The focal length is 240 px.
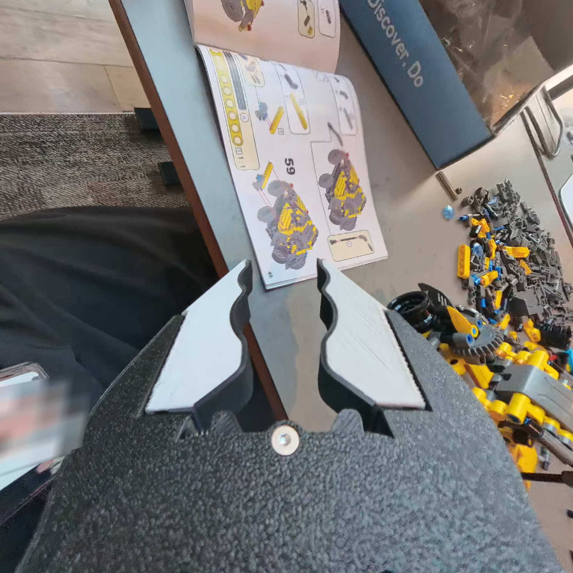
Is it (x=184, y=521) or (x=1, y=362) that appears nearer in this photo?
(x=184, y=521)

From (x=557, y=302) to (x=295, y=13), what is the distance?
45.4 centimetres

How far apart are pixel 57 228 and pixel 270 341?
23.3 cm

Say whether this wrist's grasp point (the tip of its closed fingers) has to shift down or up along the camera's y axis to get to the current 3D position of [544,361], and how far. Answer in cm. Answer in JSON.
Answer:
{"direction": "down", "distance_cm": 6.1}

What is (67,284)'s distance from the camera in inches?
8.20

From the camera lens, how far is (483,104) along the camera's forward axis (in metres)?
0.233

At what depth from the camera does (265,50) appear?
18.8cm

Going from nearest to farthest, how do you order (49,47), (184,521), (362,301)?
1. (184,521)
2. (362,301)
3. (49,47)

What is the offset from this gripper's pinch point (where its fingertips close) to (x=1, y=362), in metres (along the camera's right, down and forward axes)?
(-0.187, 0.064, 0.005)

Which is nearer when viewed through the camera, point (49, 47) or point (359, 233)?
point (359, 233)

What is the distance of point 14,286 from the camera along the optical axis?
0.611ft

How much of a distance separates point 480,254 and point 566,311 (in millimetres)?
194

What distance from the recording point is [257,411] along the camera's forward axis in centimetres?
17.7

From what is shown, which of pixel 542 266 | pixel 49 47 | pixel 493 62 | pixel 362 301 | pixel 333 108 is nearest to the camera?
pixel 362 301

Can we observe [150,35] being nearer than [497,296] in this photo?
Yes

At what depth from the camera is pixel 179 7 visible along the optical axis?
0.563 feet

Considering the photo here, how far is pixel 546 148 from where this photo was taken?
1.406 feet

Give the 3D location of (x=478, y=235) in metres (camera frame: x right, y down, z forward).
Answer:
(0.225, -0.060, 0.282)

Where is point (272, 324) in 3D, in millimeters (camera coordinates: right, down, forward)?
(-10, 26, 163)

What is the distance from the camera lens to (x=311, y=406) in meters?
0.165

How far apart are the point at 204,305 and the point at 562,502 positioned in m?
0.451

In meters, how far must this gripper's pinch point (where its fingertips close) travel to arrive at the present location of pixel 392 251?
0.124

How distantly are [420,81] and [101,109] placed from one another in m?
0.951

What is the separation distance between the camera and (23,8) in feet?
2.339

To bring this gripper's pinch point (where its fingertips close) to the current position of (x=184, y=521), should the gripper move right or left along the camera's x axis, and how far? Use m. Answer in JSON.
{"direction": "left", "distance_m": 0.017}

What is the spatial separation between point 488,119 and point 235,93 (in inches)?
9.81

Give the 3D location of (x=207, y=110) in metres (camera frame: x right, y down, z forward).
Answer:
(-0.055, -0.123, 0.168)
